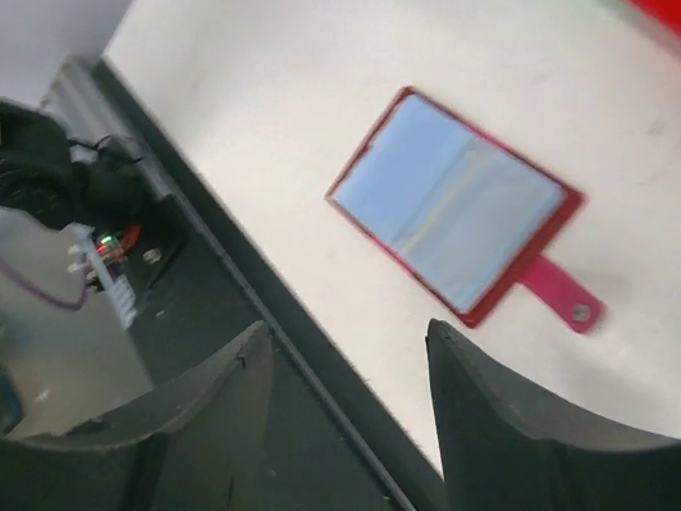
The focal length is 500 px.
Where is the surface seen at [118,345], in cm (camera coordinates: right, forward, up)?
(-22.5, 50.7, -9.1)

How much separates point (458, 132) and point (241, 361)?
0.897ft

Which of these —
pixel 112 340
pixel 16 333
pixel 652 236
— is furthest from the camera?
pixel 16 333

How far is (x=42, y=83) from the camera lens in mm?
707

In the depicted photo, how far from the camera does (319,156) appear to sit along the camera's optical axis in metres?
0.409

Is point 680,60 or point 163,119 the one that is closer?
point 680,60

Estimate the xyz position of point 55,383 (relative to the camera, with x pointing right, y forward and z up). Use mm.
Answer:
(-317, 557, -143)

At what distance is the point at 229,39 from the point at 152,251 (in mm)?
225

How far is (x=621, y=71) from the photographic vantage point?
29.2cm

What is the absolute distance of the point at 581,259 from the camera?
0.282 meters

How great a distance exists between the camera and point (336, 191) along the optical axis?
39.0 centimetres

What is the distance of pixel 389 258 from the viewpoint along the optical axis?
353mm

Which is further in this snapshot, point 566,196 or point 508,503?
point 566,196

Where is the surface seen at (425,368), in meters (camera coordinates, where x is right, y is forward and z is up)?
(0.056, 0.322, -0.074)

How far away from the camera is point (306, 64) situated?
1.441 feet

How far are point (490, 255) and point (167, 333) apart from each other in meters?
0.308

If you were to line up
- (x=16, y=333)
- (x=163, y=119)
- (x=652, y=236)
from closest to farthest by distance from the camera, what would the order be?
(x=652, y=236)
(x=163, y=119)
(x=16, y=333)

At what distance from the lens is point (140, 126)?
22.57 inches

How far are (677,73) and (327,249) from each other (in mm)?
248

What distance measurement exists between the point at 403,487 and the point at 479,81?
0.903 feet

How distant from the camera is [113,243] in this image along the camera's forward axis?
0.543m

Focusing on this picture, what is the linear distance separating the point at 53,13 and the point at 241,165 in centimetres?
41.5

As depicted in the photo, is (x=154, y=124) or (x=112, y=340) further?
(x=154, y=124)
